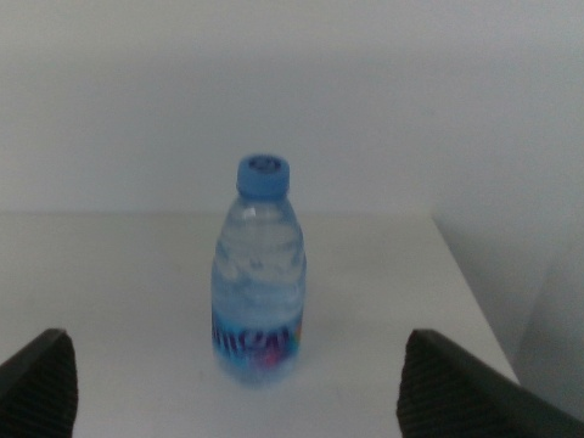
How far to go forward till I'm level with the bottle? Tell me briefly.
The approach depth from the fingertips to the bottle is about 22.8 centimetres.
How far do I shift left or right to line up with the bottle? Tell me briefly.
The lateral move that lines the hand up with the bottle is 2.3 centimetres right.
